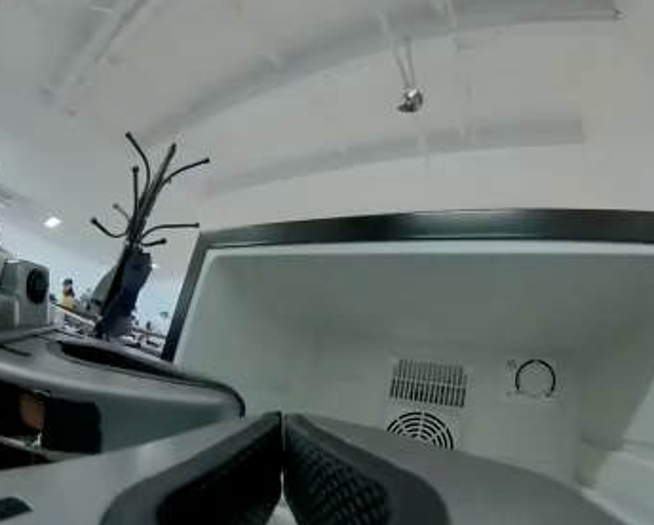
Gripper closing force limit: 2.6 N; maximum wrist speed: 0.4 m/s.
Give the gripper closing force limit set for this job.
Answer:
2.6 N
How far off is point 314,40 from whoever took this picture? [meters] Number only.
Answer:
2.40
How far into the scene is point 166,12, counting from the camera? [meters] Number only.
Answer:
1.97
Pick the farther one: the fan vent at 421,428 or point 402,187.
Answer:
point 402,187
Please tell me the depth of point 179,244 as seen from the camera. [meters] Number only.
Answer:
4.79
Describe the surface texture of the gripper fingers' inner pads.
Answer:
The dark pads have a textured surface with a fine, repeating raised pattern.
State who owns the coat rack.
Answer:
Can't tell from the photo.
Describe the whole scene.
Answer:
A camera just above a gripper with dark textured fingers looks into an open, empty-looking white compartment with a dark frame and vents on its back wall. To the left are grey equipment and a dark coat rack with curved hooks. Behind them is a bright room with a white ceiling, and a few people appear far off.
